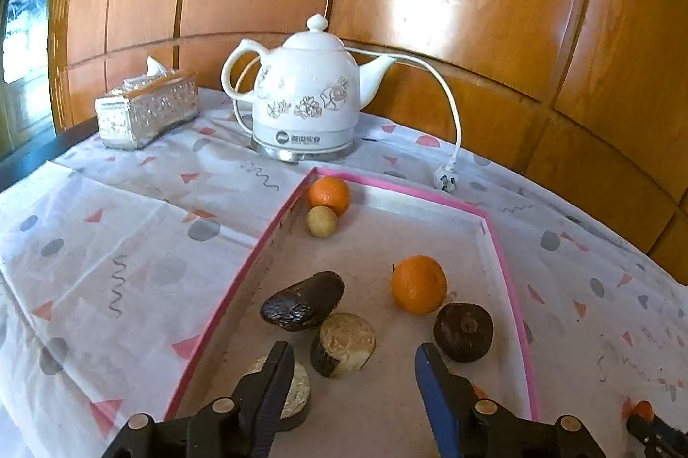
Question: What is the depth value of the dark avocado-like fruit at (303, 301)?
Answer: 154mm

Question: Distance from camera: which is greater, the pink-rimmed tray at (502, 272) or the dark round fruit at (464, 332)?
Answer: the pink-rimmed tray

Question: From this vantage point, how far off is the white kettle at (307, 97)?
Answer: 300mm

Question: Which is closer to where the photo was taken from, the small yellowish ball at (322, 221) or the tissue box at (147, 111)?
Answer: the small yellowish ball

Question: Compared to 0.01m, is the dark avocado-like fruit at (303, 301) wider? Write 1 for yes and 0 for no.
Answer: 1

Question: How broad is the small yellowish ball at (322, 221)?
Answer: 26mm

